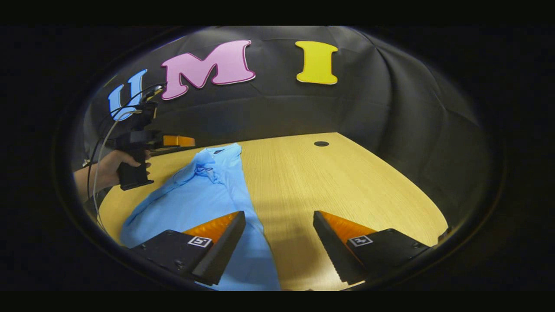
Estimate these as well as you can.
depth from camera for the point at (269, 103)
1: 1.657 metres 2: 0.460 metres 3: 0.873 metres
2

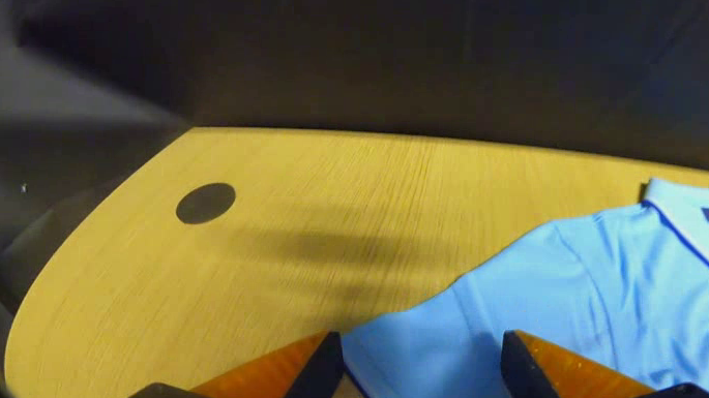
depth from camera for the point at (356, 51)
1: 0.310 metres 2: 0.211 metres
2

